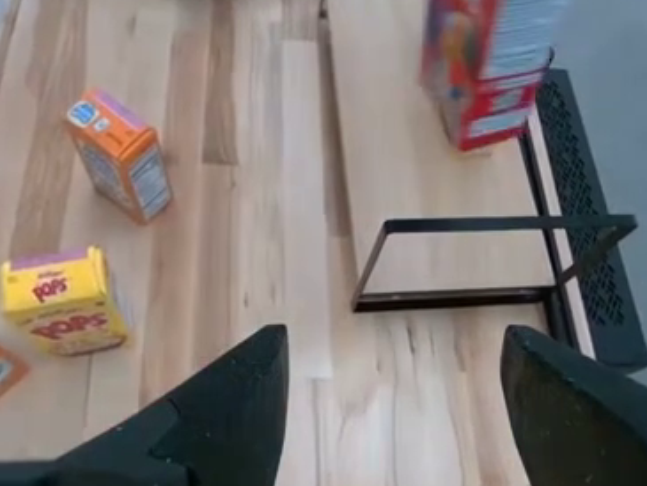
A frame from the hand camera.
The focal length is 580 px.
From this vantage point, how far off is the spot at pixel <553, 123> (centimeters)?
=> Somewhere near 105.3 centimeters.
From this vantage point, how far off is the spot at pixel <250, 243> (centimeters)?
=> Somewhere near 59.1 centimeters.
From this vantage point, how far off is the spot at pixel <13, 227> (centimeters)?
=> Somewhere near 57.2 centimeters.
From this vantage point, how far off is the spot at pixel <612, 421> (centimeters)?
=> Somewhere near 6.8 centimeters.
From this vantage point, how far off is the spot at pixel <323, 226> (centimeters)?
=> Somewhere near 60.8 centimeters.
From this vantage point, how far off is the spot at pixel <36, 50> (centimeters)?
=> Somewhere near 67.1 centimeters.
